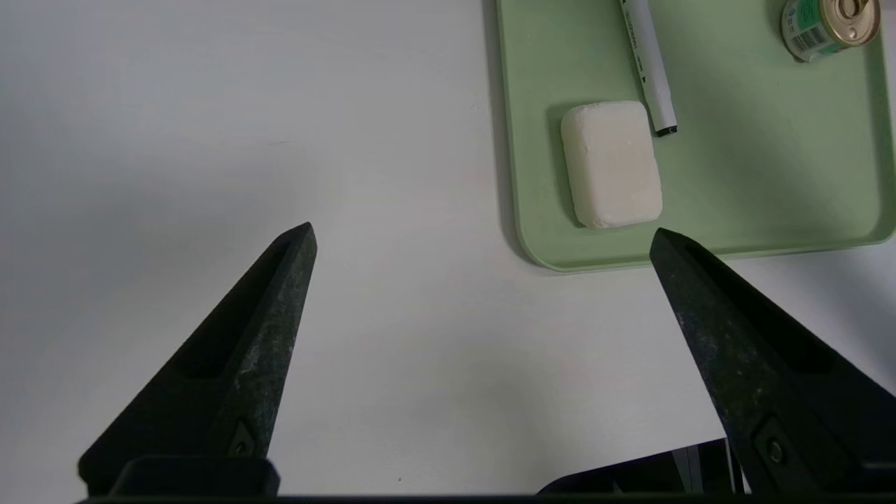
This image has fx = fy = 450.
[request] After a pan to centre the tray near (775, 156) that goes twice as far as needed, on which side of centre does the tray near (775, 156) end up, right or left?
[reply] Left.
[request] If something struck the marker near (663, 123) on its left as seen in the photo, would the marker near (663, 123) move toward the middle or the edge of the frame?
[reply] The edge.
